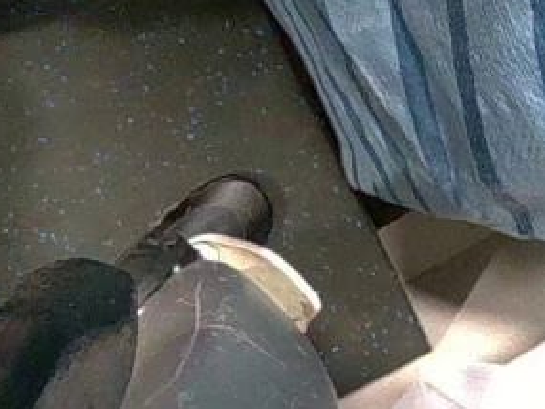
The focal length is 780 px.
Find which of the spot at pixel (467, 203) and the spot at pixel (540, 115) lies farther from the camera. That would be the spot at pixel (467, 203).
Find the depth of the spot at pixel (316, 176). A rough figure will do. Its depth is about 64 centimetres.
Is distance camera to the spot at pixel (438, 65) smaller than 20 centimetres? No.
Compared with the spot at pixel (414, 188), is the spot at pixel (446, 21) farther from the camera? No.
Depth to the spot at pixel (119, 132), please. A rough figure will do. Looks like 62 centimetres.
